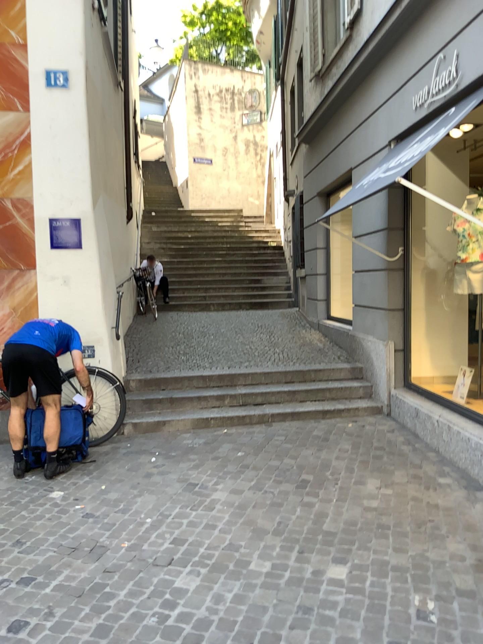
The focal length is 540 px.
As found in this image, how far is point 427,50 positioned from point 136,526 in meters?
4.18

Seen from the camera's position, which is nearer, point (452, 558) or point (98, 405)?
point (452, 558)

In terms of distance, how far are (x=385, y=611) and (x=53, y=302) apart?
374cm

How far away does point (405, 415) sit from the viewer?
4.87m

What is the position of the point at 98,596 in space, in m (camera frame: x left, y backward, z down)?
(0.70, -2.61, 1.34)

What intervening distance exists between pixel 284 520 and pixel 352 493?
0.61m

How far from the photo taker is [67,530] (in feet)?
10.7

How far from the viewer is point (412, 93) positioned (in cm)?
456

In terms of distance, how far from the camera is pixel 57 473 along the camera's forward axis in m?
4.15

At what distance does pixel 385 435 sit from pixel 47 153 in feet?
13.0

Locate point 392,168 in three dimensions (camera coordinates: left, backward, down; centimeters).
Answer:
(-97, -347, -98)

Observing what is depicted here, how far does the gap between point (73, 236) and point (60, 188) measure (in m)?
0.44

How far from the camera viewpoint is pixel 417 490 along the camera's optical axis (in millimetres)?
3660

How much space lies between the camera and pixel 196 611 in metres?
2.48

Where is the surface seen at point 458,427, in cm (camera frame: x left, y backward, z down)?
(-165, -410, 82)

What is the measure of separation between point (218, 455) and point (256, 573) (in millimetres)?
1722

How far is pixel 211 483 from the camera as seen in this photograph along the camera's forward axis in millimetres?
3891

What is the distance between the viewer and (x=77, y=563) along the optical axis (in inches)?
114

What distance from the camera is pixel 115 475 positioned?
408cm
